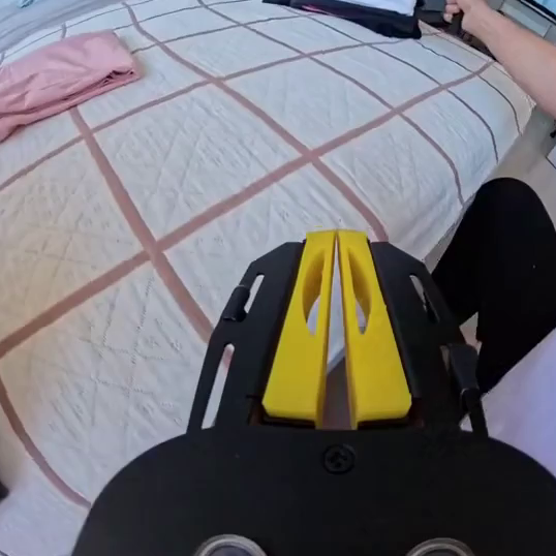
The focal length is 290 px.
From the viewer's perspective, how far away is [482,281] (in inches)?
14.29

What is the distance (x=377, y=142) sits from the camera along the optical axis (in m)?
0.323

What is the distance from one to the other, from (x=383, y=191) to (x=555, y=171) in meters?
2.250

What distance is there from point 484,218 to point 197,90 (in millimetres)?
487

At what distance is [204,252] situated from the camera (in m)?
0.244

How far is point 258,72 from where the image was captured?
1.203 ft

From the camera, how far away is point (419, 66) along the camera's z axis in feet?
1.452

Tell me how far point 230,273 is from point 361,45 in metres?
0.562

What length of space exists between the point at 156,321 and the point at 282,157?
0.203m

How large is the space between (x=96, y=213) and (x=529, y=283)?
1.807 ft

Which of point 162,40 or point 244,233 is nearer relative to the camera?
point 244,233

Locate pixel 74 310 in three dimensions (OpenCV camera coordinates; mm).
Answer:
(-168, 31, 212)

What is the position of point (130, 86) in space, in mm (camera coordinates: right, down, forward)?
(-227, -265, 339)

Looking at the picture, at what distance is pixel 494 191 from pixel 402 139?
8.99 inches

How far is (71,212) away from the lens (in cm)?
24.4

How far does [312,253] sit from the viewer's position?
109 millimetres

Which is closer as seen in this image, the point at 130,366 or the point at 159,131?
the point at 130,366

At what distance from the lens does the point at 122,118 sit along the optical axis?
0.305 metres

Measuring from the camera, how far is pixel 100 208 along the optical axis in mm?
249

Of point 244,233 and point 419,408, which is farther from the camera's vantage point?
point 244,233

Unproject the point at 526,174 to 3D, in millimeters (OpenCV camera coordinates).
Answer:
(1534, -609, 1288)

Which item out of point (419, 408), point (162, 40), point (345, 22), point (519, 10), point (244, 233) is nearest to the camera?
point (419, 408)

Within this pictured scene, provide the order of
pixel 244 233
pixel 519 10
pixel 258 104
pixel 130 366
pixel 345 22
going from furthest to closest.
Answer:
1. pixel 519 10
2. pixel 345 22
3. pixel 258 104
4. pixel 244 233
5. pixel 130 366
